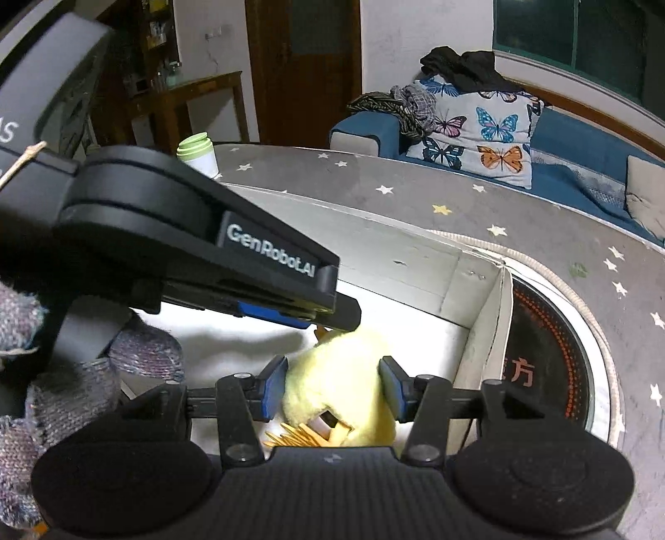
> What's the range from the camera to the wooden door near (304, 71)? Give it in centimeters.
187.5
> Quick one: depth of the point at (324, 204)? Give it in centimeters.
23.6
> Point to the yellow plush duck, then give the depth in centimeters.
(341, 374), 13.1cm
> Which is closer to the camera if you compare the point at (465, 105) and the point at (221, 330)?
point at (221, 330)
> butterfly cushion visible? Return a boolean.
true
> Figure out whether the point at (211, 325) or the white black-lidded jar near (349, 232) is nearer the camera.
no white black-lidded jar in view
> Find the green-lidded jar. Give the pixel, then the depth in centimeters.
(198, 154), 42.4cm
